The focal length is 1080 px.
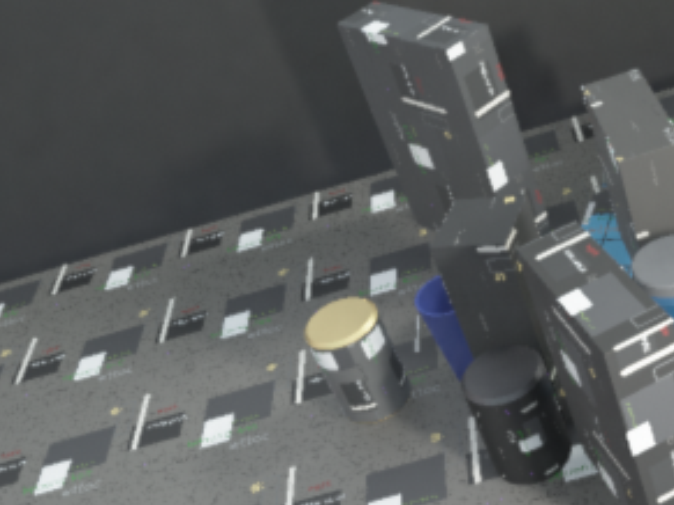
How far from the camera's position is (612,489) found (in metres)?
0.888

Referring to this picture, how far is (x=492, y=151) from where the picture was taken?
1134 millimetres

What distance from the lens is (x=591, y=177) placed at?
1.304 metres

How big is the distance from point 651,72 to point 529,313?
0.724m

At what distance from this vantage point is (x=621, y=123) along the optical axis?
1001mm

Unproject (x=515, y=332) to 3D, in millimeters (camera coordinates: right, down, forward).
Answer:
(155, 70, 932)

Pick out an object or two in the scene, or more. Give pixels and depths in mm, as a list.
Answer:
- box [441,110]: 1144 mm
- can [357,360]: 1039 mm

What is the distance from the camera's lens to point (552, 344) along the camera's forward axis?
0.853 metres

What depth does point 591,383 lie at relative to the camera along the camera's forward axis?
0.770m

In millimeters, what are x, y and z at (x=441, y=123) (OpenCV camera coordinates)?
(112, -138, 1162)

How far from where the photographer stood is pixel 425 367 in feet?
3.701

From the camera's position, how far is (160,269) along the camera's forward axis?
149.8 centimetres
